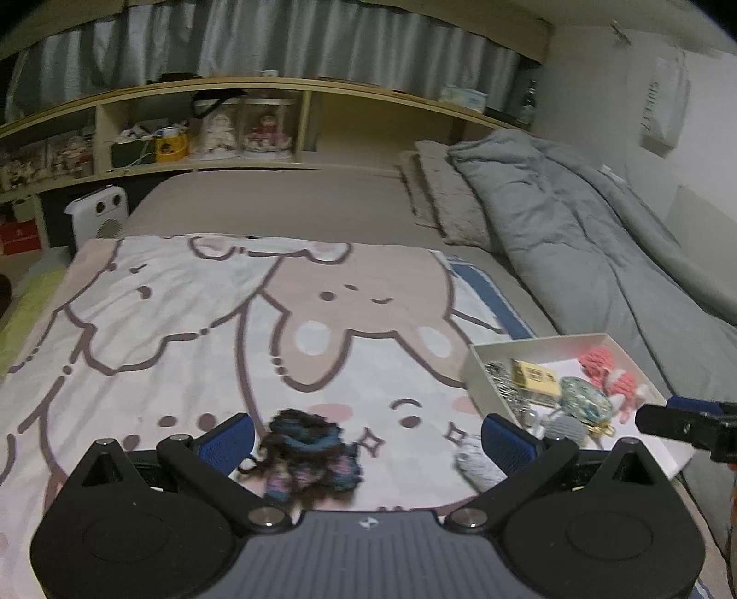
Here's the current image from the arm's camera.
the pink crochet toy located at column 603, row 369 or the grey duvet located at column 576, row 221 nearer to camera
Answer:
the pink crochet toy
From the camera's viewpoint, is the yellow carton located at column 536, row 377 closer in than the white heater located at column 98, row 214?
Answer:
yes
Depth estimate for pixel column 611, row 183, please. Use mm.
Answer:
about 711 mm
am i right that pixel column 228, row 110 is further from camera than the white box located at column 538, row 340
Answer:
yes
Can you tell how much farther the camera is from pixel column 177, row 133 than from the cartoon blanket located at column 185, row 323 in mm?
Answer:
about 459 mm
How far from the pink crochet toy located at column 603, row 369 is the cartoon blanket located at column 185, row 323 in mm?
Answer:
about 605 mm
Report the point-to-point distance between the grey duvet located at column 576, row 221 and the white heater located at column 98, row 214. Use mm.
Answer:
about 1314 mm
